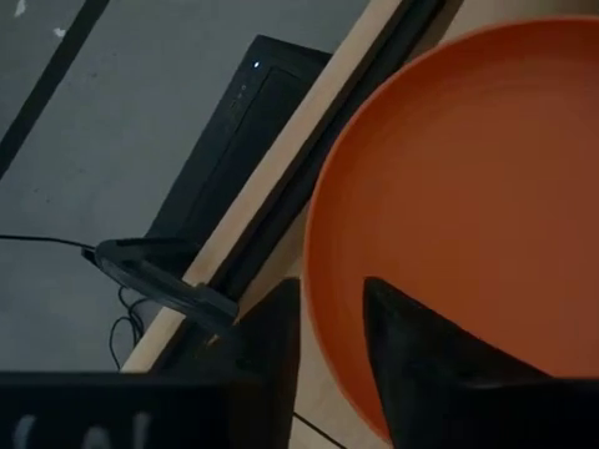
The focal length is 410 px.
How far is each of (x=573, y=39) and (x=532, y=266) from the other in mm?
96

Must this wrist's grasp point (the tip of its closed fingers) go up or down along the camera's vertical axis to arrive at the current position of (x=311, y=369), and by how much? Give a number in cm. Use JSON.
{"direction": "down", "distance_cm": 5.9}

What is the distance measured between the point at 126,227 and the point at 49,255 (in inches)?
11.72

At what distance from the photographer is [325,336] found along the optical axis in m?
0.18

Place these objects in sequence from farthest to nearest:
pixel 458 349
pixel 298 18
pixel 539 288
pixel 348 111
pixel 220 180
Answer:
pixel 298 18 → pixel 220 180 → pixel 348 111 → pixel 539 288 → pixel 458 349

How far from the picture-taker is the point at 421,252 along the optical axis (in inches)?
7.33

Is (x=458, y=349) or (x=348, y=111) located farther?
(x=348, y=111)

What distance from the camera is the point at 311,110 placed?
260 millimetres

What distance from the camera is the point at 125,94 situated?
125.6cm

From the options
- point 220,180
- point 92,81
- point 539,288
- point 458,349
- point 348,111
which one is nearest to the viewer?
point 458,349

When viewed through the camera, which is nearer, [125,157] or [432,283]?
[432,283]

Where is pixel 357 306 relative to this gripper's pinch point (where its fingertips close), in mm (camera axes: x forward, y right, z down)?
(76, 16, 17)

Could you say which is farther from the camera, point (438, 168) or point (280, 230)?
point (280, 230)

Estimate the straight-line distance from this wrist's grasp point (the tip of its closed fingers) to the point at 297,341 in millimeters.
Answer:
26

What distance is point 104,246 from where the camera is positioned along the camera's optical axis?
0.841ft

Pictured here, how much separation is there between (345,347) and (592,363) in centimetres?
10.5

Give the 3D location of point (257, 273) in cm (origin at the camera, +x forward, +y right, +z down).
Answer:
(27.1, -2.8, 3.3)

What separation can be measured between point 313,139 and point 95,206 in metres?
1.20

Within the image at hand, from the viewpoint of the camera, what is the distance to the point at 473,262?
0.18 metres

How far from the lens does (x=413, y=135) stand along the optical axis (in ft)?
0.61

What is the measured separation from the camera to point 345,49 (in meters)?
0.26

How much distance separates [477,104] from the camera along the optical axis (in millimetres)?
182

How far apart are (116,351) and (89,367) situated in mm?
100

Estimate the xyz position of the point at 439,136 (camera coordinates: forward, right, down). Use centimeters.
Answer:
(18.5, 6.5, -4.0)

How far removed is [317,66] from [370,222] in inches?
19.91

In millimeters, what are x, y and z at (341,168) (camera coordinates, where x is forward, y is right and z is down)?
(183, 19, -25)

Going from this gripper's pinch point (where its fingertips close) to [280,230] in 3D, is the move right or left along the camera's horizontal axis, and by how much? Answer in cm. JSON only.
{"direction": "left", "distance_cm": 2.3}
